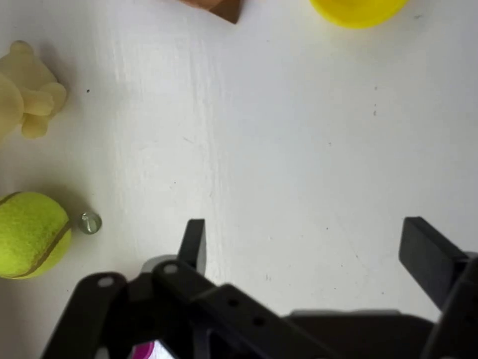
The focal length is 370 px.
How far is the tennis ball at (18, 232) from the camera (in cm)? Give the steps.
Physical span ≈ 5.9 cm
Opposite edges: (9, 194), (30, 277)
Span in the image = √((30 − 9)² + (277 − 194)²) = 86 px
Depth = focal length × physical span / span in the image = 370 × 5.9 / 86 = 25.4 cm
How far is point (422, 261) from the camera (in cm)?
14.2
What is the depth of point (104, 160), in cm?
27.6
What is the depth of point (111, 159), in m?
0.275
